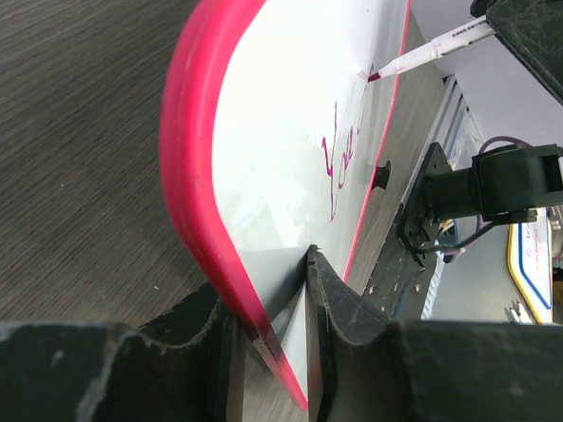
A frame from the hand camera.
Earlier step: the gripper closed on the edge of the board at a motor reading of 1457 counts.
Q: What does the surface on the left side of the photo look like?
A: It is a dark grey-brown surface with a wood-like grain.
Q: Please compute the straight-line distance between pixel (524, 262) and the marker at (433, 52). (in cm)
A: 76.7 centimeters
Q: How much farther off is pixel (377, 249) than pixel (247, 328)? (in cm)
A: 31.0 centimeters
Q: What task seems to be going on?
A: A robot arm is writing on a board while a gripper holds the board.
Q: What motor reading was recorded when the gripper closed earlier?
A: The motor reading was 1457 counts.
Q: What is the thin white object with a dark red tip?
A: A marker
